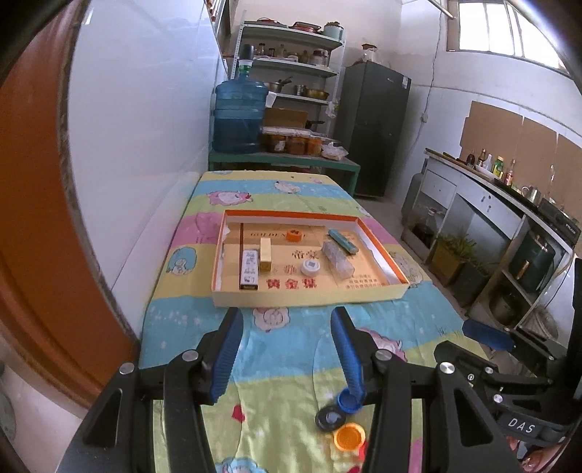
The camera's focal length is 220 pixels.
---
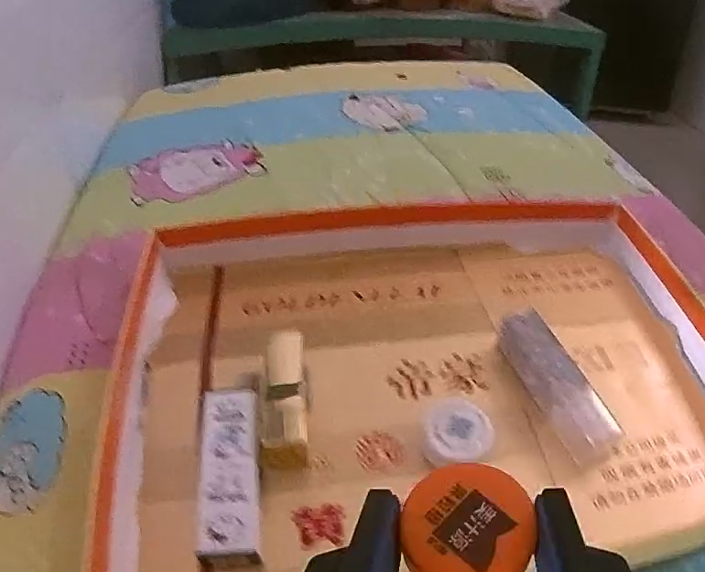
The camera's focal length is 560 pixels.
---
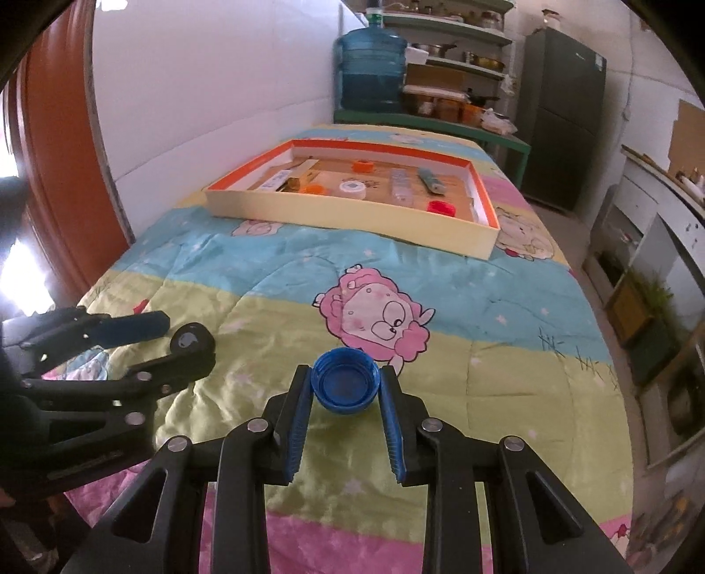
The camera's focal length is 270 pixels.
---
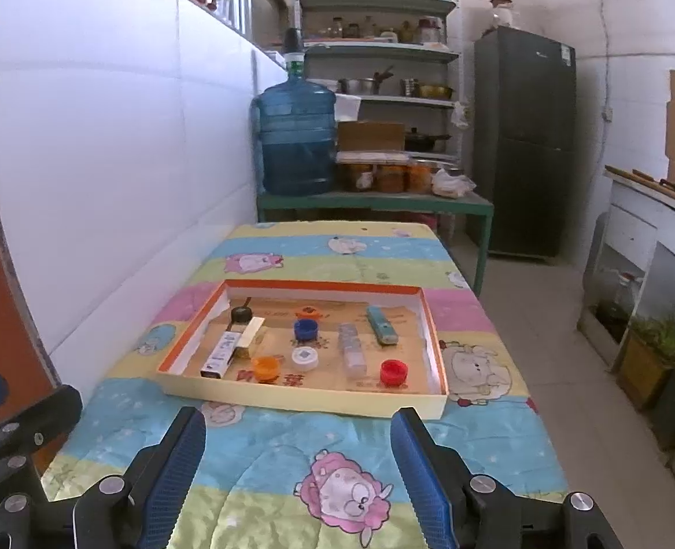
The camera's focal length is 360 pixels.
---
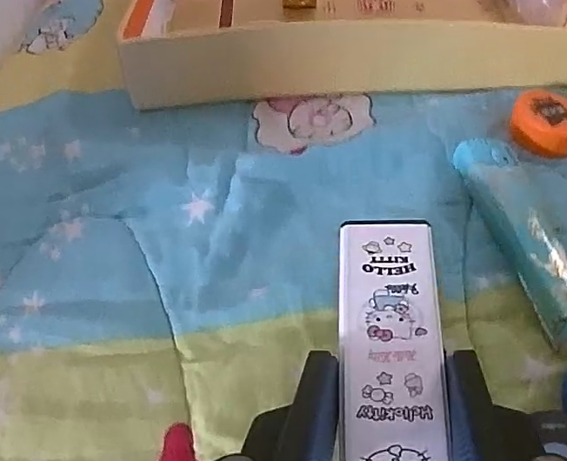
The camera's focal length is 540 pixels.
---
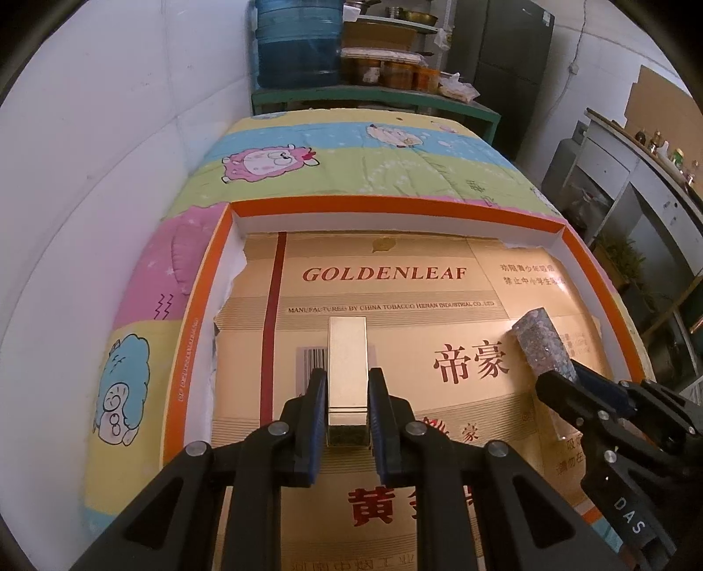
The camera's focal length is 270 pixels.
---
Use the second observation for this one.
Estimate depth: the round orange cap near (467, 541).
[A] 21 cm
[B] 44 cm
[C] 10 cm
C
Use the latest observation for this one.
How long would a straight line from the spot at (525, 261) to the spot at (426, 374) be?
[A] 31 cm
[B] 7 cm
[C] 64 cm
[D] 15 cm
D
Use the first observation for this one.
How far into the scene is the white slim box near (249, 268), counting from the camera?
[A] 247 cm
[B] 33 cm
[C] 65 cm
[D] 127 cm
B
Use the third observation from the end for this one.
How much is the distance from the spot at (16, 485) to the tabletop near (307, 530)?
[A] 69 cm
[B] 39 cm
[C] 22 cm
C
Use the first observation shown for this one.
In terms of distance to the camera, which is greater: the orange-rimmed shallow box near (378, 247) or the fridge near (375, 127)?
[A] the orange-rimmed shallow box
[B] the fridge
B
